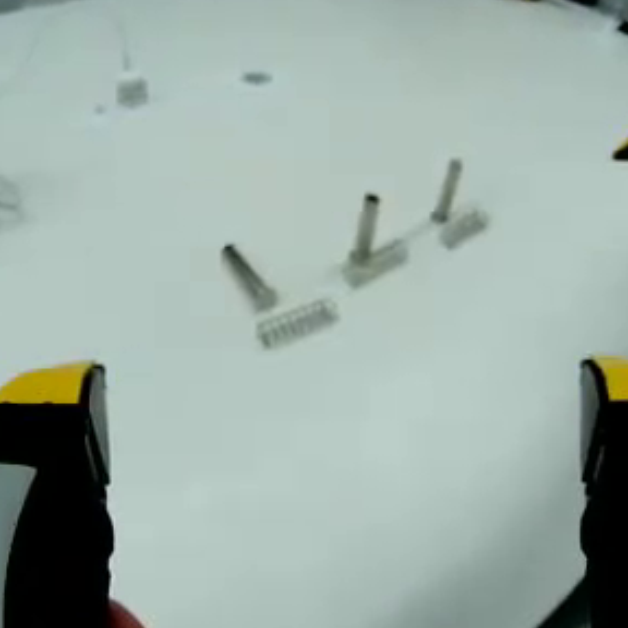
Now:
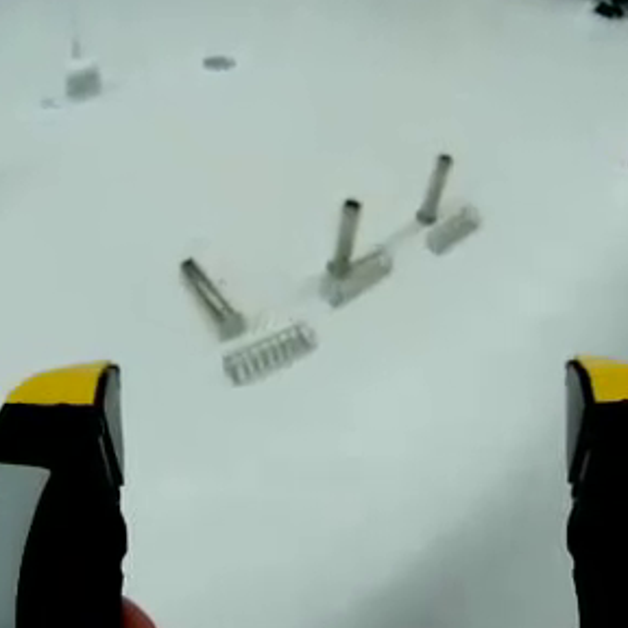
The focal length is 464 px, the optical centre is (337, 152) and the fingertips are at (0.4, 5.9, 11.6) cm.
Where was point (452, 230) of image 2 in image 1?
[463, 227]
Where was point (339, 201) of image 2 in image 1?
[360, 196]
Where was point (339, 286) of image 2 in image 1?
[358, 272]
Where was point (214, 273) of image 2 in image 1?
[250, 257]
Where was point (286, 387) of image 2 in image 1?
[313, 357]
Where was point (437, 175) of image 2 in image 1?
[449, 179]
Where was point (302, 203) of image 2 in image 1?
[326, 200]
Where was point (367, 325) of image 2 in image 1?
[386, 308]
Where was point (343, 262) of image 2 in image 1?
[363, 252]
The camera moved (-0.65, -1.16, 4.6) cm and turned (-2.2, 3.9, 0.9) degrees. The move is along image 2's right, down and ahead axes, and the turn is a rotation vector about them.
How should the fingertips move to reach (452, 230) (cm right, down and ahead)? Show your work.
In image 1: (463, 227)
Lens distortion: small
With the camera's turn undone = (463, 227) rotated by (2.2, -3.9, -0.9) degrees = (430, 206)
Parallax in y = 206 - 230 = -24 px
Pixels from centre = 206 - 152 = 54 px
Depth = (focal length * move down - pixels from centre * move ahead) / parallax = (464 * (-1.16) - 54 * 4.6) / (-24) = (-538.24 - 248.4) / (-24) = -786.64 / (-24) = 32.8 cm
Right of the camera ~ 8.4 cm
Down from the camera ~ 5.6 cm
Offset = (right, down, depth) - fingertips = (8.4, 5.6, 32.8) - (0.4, 5.9, 11.6) = (8.0, -0.3, 21.2) cm
Would closing now pinch that exact spot? no
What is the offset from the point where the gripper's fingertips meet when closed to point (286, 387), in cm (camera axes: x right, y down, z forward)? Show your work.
In image 1: (313, 357)
Lens distortion: too large to triangulate
Depth by eye ~ 22.2 cm
Right of the camera ~ -2.7 cm
Down from the camera ~ 12.4 cm
Offset = (right, down, depth) - fingertips = (-2.7, 12.4, 22.2) - (0.4, 5.9, 11.6) = (-3.1, 6.5, 10.6) cm
Would closing now pinch that exact spot? no
